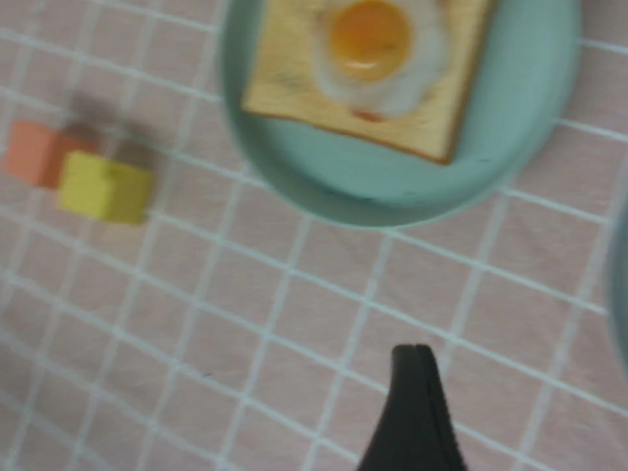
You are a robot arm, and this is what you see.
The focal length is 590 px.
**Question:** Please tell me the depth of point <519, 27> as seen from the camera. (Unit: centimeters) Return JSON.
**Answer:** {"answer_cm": 29.5}

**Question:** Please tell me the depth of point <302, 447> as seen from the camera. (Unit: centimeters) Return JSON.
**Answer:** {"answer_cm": 32.3}

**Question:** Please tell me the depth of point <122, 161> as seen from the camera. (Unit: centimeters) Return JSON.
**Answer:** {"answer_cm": 38.4}

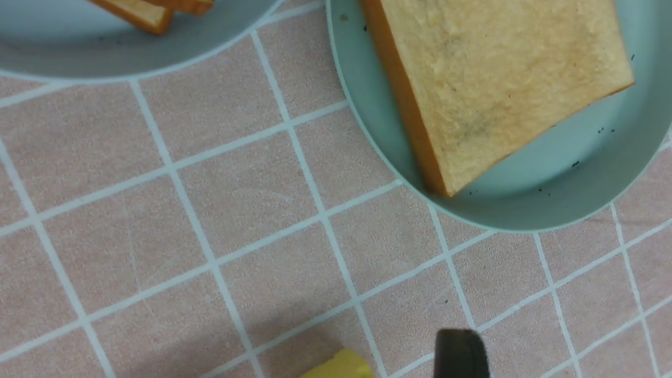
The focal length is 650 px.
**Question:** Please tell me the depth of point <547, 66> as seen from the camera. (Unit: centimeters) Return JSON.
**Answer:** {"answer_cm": 27.5}

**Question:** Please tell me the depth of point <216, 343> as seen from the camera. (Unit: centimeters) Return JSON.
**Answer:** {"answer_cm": 25.6}

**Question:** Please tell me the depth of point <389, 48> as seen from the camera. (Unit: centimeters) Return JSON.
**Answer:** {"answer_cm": 25.4}

